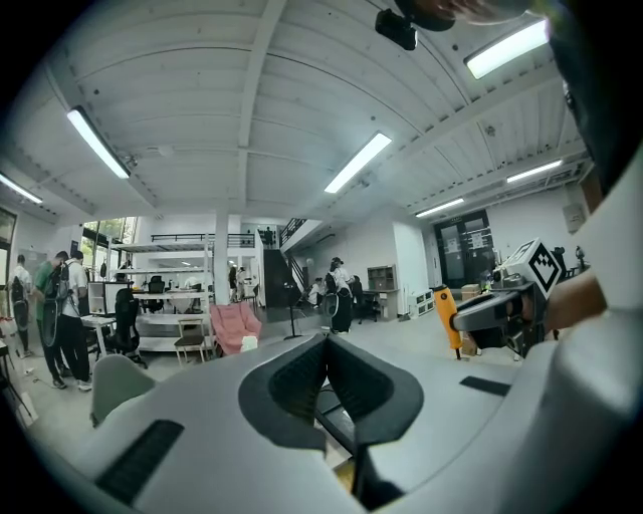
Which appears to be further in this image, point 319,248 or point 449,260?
point 319,248

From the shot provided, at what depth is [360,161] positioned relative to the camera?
5.192ft

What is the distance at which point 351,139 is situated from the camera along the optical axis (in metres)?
1.676

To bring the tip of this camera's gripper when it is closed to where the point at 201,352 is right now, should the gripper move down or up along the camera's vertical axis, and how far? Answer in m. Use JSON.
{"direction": "down", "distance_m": 1.211}

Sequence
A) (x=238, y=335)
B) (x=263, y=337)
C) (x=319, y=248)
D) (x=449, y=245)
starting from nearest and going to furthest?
1. (x=238, y=335)
2. (x=263, y=337)
3. (x=449, y=245)
4. (x=319, y=248)

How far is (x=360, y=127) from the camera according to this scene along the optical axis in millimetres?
1498

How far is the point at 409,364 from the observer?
1.561 m

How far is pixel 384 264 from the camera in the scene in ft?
12.693

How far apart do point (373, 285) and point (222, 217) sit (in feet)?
13.290

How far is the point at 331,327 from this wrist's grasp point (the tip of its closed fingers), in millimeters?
3383

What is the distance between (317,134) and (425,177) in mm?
2251

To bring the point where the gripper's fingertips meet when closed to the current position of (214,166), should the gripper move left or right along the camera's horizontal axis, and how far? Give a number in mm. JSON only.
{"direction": "left", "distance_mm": 1680}

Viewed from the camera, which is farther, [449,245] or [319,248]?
[319,248]

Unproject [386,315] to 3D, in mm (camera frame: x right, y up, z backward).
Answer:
(1471, -1380, -3394)

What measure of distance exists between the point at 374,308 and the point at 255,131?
13.859 ft

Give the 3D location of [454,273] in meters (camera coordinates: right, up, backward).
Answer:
(4.473, -0.518, -4.318)

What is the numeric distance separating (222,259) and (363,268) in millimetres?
3651

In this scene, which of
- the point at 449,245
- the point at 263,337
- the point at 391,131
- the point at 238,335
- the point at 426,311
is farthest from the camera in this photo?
the point at 449,245

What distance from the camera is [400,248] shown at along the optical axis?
3.625m

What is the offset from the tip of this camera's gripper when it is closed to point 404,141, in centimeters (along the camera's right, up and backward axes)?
(109.1, 169.2, -154.9)

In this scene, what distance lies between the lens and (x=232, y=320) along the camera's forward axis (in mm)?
2093

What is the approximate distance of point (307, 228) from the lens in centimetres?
474.7

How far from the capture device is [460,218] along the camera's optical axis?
4013 millimetres

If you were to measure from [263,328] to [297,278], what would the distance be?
111.95 inches

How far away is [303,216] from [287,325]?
2.528 m

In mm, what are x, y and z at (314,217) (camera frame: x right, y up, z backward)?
(-250, 1020, -3661)

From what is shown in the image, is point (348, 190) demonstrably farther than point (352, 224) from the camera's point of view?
No
